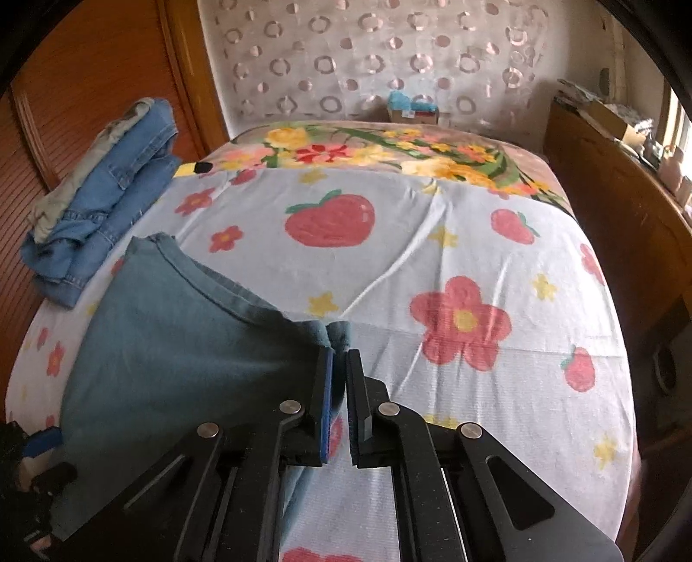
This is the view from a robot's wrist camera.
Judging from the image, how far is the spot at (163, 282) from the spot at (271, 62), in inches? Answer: 77.7 inches
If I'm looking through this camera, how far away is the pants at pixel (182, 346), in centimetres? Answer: 14.7 centimetres
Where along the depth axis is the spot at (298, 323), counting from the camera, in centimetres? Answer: 14.6 centimetres
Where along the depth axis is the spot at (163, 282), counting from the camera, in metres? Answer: 0.178 metres
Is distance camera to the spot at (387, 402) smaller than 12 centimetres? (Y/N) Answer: Y
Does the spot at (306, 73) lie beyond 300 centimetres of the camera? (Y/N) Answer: N
